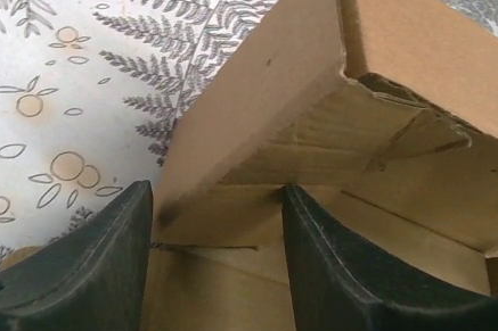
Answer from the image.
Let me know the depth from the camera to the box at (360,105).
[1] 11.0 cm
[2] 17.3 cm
[1]
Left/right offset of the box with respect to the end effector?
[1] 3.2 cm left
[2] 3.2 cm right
[2]
